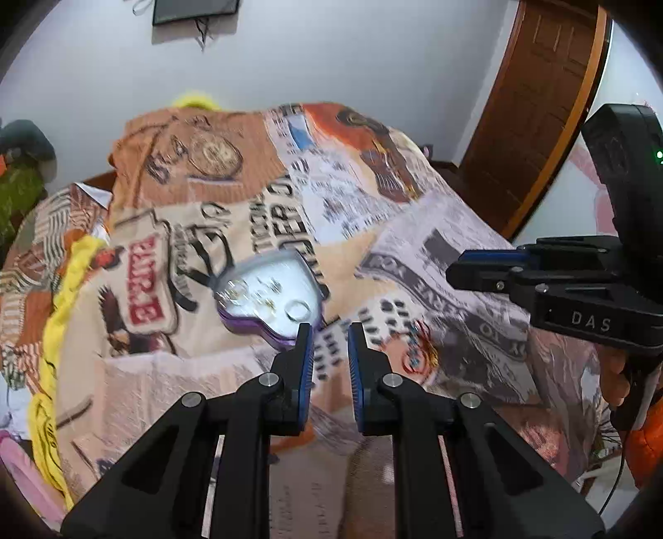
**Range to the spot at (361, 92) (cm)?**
126.5 centimeters

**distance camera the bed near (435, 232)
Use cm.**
32.6 centimeters

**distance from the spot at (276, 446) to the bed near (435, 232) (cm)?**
31.1 centimeters

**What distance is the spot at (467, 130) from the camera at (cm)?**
175.4 centimeters

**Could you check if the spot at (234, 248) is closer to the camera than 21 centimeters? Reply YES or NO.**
NO

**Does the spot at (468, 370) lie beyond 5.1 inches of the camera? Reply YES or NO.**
YES

